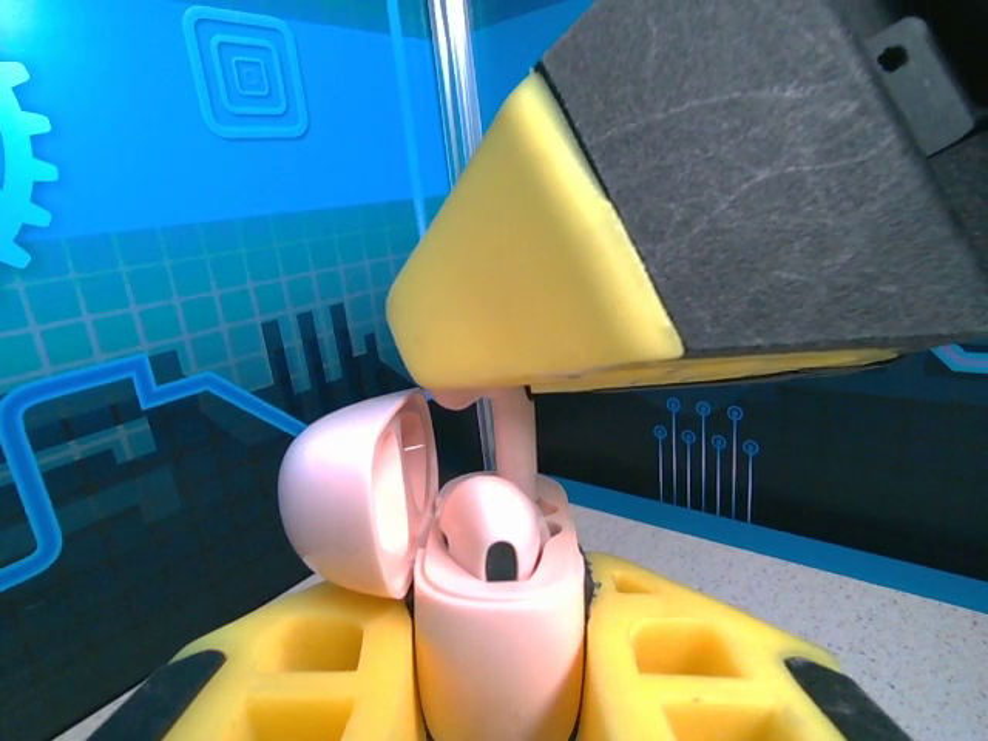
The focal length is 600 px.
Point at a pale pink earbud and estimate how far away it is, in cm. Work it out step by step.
Location: (491, 525)
Opposite edges: (442, 509), (541, 548)
Apparent span = √((541 − 442)² + (548 − 509)²) = 106 px
True span ≈ 1.3 cm
Depth = focal length × true span / apparent span = 600 × 1.3 / 106 = 7.4 cm
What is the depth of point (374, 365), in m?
0.742
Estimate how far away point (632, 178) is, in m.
0.061
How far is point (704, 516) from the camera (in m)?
0.729
